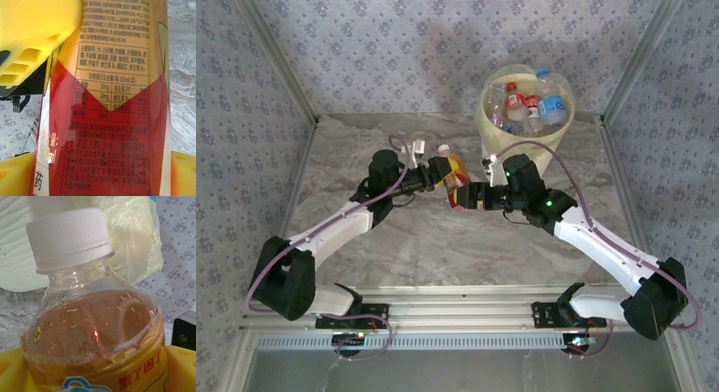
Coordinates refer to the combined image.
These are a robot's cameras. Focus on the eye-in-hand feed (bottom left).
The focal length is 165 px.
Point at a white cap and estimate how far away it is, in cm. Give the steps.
Location: (67, 235)
Edge pixels: (62, 212), (76, 265)
Size in the image = √((76 - 62)² + (265 - 212)²) = 55 px
Actual size ≈ 2.3 cm
Distance = focal length · actual size / size in the image = 165 · 2.3 / 55 = 6.9 cm
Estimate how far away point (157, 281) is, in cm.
68.6
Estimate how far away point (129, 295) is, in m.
0.08
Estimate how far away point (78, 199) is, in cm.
17.2
